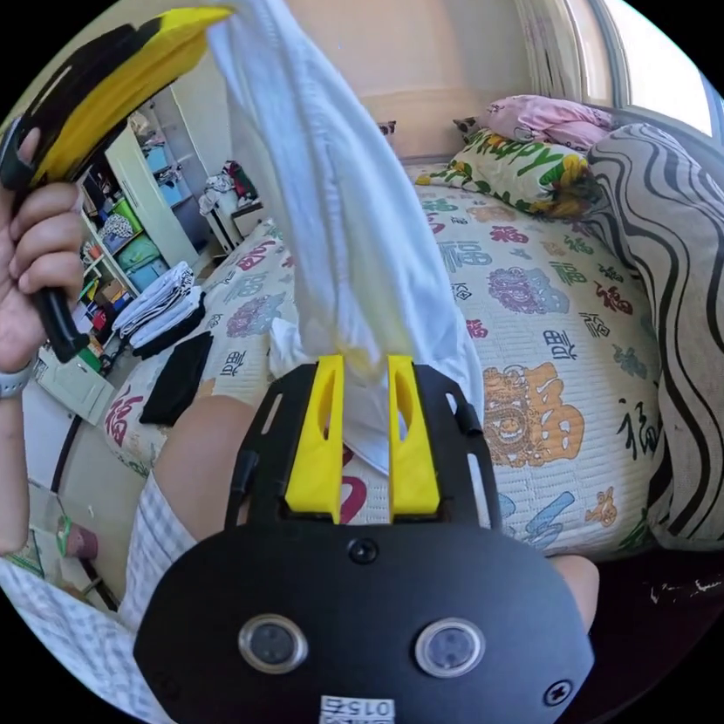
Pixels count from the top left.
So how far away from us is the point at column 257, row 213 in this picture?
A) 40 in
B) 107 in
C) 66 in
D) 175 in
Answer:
C) 66 in
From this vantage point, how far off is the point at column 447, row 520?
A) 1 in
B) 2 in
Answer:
B) 2 in
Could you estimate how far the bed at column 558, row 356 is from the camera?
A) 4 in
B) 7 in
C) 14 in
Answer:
C) 14 in
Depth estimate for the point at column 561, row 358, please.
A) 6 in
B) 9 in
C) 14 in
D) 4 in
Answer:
C) 14 in
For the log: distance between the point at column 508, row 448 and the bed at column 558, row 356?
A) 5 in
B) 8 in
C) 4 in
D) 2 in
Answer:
B) 8 in
